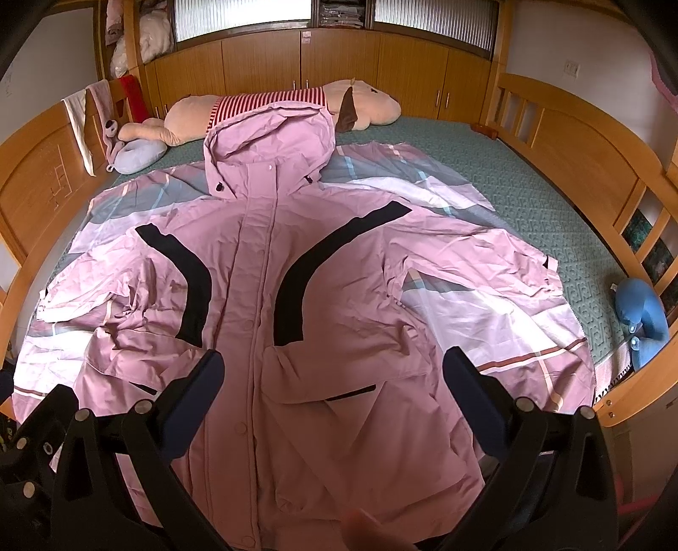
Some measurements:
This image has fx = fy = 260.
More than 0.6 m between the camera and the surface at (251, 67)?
Yes.
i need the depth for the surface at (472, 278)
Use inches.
Around 16.7 in.
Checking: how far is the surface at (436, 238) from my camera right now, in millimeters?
Around 465 mm.
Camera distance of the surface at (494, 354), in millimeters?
Around 335 mm.
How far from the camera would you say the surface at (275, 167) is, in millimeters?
Around 552 mm.
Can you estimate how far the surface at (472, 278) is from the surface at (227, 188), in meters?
Around 0.528 m.
